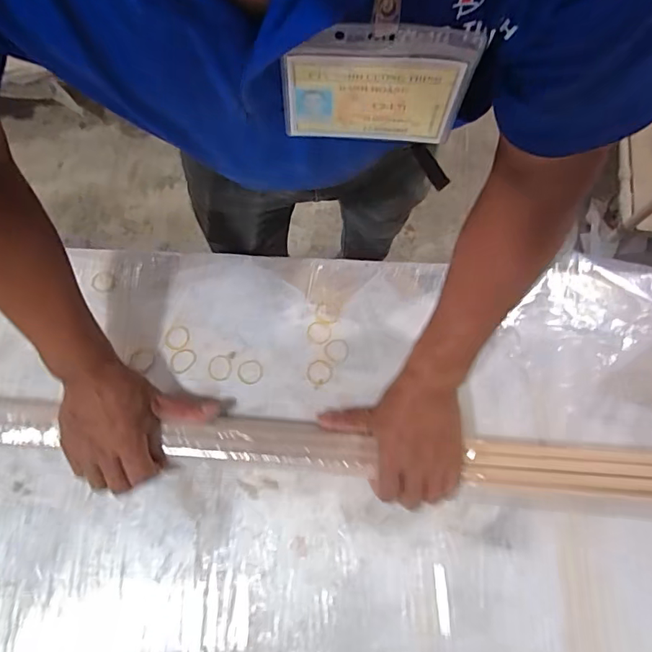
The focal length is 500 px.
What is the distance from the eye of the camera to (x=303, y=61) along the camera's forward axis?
24.3 cm

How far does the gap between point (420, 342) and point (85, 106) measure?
1466mm

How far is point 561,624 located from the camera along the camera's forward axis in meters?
0.522

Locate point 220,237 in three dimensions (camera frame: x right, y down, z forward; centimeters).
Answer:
(-16.5, -13.9, 78.7)

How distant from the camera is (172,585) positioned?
542 millimetres

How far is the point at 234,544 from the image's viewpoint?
1.803 ft

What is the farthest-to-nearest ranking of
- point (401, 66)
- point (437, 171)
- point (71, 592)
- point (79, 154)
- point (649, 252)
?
point (79, 154) → point (649, 252) → point (437, 171) → point (71, 592) → point (401, 66)

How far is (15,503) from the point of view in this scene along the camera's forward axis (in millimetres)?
567

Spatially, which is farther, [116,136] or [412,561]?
[116,136]

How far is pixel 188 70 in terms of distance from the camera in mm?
262

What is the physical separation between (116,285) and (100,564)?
31.1 centimetres

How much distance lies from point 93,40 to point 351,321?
1.394 ft

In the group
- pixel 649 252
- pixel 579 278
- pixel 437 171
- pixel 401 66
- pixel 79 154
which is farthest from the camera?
pixel 79 154

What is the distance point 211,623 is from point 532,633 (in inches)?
12.85

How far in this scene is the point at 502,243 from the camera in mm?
428

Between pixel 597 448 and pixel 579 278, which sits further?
pixel 579 278

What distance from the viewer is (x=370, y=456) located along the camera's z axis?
1.732 ft

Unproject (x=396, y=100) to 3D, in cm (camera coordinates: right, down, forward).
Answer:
(3.9, -12.4, 26.7)

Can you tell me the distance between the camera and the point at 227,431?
0.547 metres

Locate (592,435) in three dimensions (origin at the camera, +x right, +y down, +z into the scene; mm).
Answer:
(304, 124, 568)

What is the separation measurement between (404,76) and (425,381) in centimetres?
32.3

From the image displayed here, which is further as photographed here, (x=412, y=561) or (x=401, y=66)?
(x=412, y=561)

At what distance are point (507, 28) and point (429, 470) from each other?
402 mm
